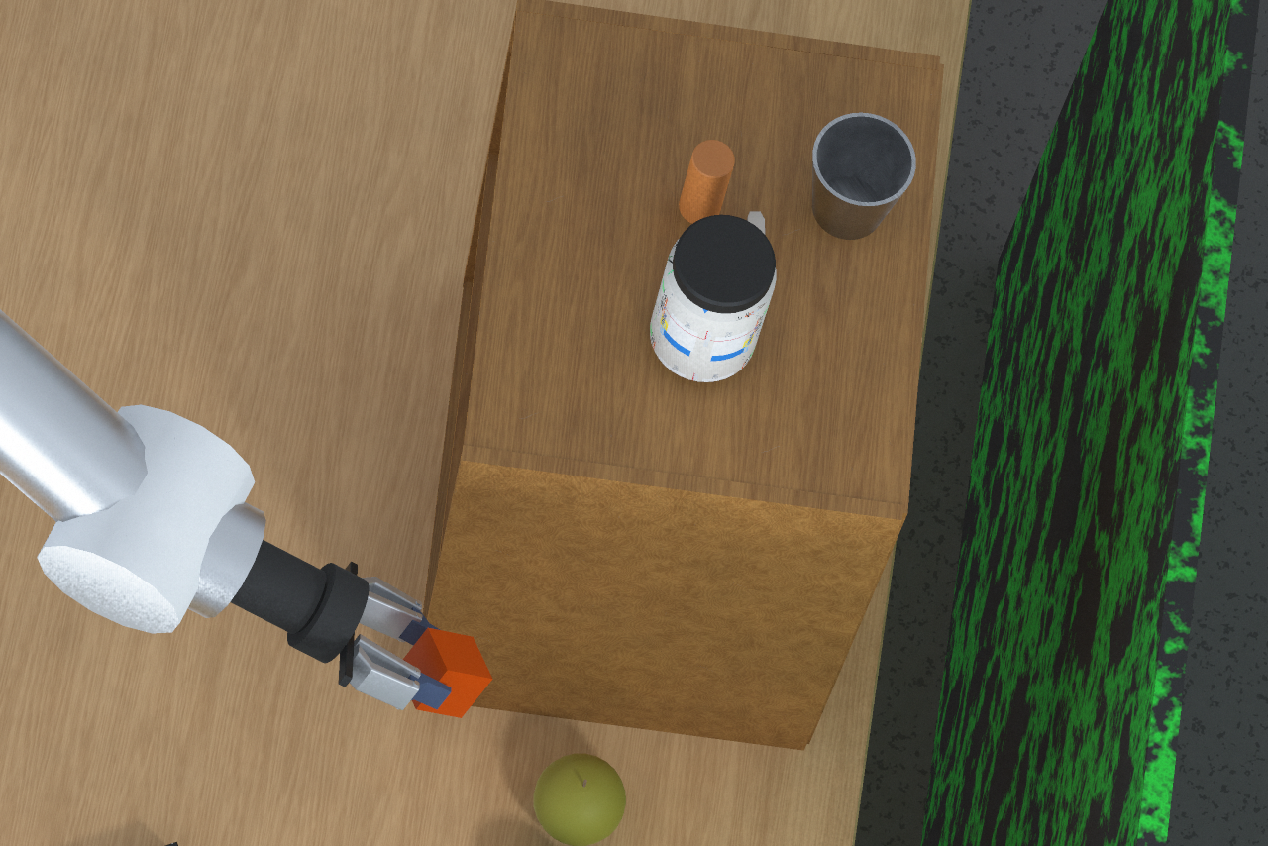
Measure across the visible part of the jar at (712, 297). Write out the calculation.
True span ~ 7.4 cm
Edge pixels: (662, 281), (765, 315)
Span in pixels = sqrt((765 - 662)**2 + (315 - 281)**2) = 108 px
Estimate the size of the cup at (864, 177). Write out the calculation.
True span ~ 8.7 cm
Edge pixels: (864, 113), (864, 236)
Span in pixels = 236 - 113 = 123 px
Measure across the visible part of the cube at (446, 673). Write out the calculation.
True span ~ 5.0 cm
Edge pixels: (418, 668), (490, 681)
Span in pixels = sqrt((490 - 418)**2 + (681 - 668)**2) = 73 px
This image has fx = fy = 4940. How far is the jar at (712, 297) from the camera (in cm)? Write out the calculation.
Depth = focal length * true span / span in pixels = 4940 * 7.4 / 108 = 338.5 cm
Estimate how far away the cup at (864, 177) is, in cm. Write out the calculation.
Depth = focal length * true span / span in pixels = 4940 * 8.7 / 123 = 349.4 cm
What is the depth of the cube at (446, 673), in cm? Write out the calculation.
Depth = focal length * true span / span in pixels = 4940 * 5.0 / 73 = 338.4 cm
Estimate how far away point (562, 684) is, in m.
3.78
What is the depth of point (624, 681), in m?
3.76
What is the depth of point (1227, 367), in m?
4.86
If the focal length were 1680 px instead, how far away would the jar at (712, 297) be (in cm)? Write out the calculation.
Depth = focal length * true span / span in pixels = 1680 * 7.4 / 108 = 115.1 cm
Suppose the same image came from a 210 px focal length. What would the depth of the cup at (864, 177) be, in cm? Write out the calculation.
Depth = focal length * true span / span in pixels = 210 * 8.7 / 123 = 14.9 cm
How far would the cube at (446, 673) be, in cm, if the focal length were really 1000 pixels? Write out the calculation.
Depth = focal length * true span / span in pixels = 1000 * 5.0 / 73 = 68.5 cm
